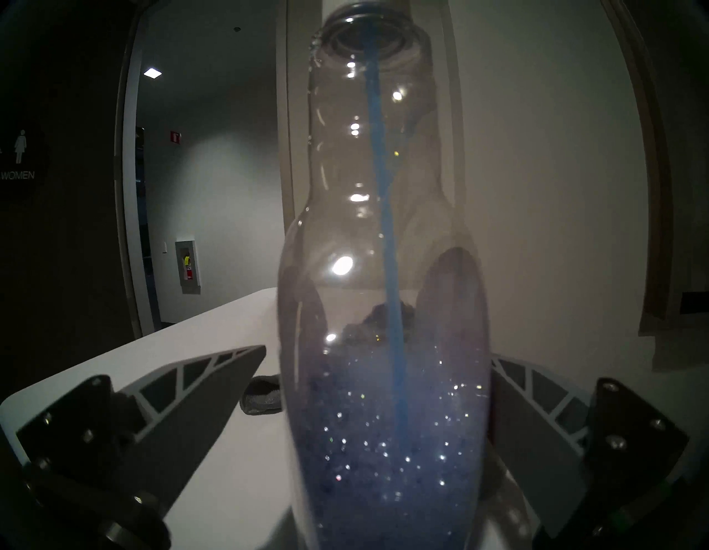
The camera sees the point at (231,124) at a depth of 2465 mm.
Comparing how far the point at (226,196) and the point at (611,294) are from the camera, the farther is the point at (226,196).
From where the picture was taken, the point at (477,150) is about 368 mm away.
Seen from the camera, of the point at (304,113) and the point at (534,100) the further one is the point at (304,113).
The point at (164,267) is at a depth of 3208 mm.
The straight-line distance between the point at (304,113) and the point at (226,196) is 2283 mm.
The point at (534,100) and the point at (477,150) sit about 113 mm from each other.
